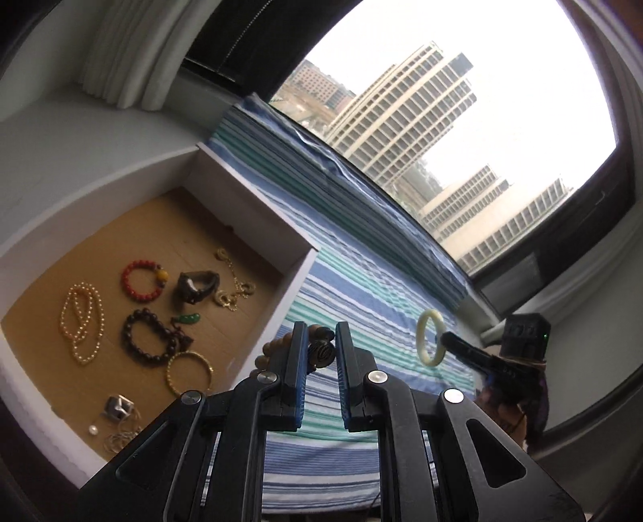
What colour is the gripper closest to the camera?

The gripper is black.

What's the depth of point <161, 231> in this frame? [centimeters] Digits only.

35.2

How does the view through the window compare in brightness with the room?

The sky outside is so bright it looks washed out, while the room is dimmer.

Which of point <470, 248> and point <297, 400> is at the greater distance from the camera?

point <470, 248>

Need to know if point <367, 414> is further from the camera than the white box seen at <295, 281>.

no

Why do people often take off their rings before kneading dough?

Sticky dough can get caught in the rings and be hard to clean out.

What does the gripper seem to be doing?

It seems to be moving a beaded bracelet, perhaps into or out of the box of jewellery.

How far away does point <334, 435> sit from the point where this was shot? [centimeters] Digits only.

34.7

